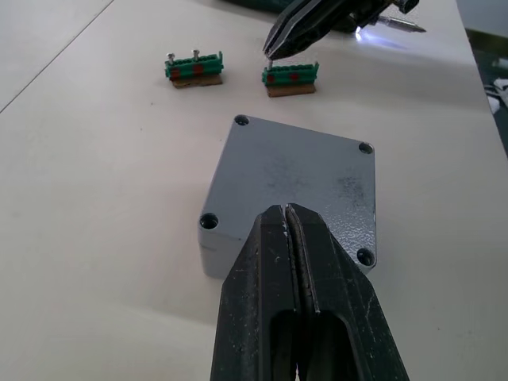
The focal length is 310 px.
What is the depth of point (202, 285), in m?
0.154
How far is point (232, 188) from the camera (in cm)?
13.7
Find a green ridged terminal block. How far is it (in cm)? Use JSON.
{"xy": [290, 75], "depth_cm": 24.2}
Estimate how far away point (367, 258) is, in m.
0.126
